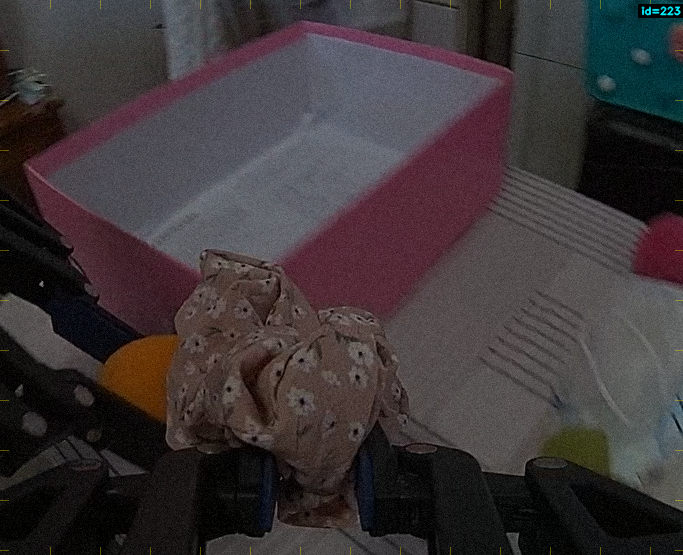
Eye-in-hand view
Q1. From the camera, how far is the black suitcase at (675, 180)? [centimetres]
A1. 81.8

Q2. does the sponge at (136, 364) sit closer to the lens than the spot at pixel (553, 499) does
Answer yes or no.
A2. no

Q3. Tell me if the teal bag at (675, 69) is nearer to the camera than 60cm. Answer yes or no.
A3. no

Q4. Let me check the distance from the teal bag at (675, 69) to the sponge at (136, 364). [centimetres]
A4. 89.3

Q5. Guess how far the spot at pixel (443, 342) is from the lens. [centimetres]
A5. 36.2

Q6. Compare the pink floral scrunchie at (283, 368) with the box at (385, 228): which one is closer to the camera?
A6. pink floral scrunchie

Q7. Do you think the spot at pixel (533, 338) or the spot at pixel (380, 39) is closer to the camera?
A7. spot at pixel (533, 338)

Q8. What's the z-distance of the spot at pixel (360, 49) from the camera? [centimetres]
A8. 47.3

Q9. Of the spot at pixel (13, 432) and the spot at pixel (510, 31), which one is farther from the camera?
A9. spot at pixel (510, 31)

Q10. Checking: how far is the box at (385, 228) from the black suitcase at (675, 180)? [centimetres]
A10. 72.4

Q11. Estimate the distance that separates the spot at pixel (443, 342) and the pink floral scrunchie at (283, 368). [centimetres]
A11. 26.5

